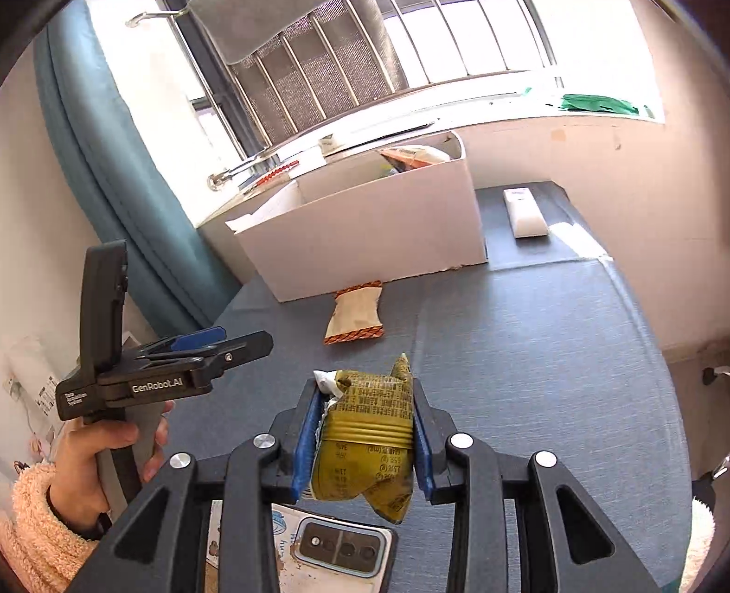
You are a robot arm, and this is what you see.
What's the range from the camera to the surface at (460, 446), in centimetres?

6.9

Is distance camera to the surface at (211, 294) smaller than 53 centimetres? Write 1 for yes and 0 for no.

0

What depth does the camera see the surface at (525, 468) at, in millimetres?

61

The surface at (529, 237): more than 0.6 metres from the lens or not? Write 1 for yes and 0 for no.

0

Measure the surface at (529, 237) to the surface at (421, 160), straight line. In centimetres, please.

15.9

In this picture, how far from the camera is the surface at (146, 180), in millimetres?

526

